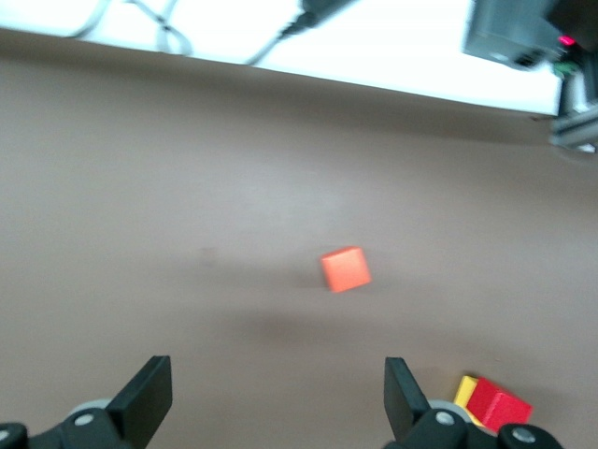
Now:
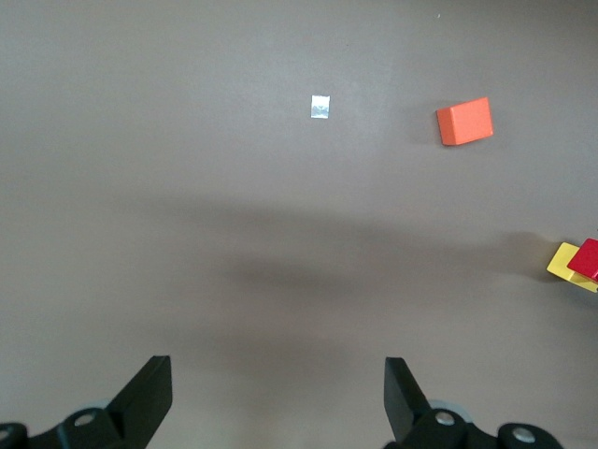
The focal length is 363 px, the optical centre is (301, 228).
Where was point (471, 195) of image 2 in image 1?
[366, 332]
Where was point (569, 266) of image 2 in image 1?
[468, 405]
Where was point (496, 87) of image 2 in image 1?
[377, 231]
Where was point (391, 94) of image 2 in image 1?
[277, 241]
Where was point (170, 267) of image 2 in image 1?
hidden
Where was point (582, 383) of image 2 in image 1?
out of view
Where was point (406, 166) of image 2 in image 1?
[299, 307]
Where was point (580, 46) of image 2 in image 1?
[446, 194]
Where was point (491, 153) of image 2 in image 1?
[380, 292]
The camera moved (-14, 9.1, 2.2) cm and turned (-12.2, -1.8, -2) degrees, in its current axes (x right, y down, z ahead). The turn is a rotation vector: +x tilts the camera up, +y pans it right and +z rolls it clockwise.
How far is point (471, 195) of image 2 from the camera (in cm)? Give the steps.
Match in image 1: (366, 332)
Lens distortion: small
With the camera's turn undone = (366, 332) rotated by (12.2, 1.8, 2) degrees = (373, 255)
Disparity in x = 373 − 471 = -98 px
Pixels from centre = 373 − 301 = 72 px
Depth = (focal length × move right − pixels from centre × move ahead) / disparity = (363 × (-14) − 72 × 2.2) / (-98) = (-5082 − 158.4) / (-98) = -5240.4 / (-98) = 53.5 cm
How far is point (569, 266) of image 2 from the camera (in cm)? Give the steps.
Match in image 1: (468, 405)
Lens distortion: small
With the camera's turn undone = (468, 405) rotated by (12.2, 1.8, 2) degrees = (464, 324)
Disparity in x = 464 − 569 = -105 px
Pixels from centre = 464 − 301 = 163 px
Depth = (focal length × move right − pixels from centre × move ahead) / disparity = (363 × (-14) − 163 × 2.2) / (-105) = (-5082 − 358.6) / (-105) = -5440.6 / (-105) = 51.8 cm
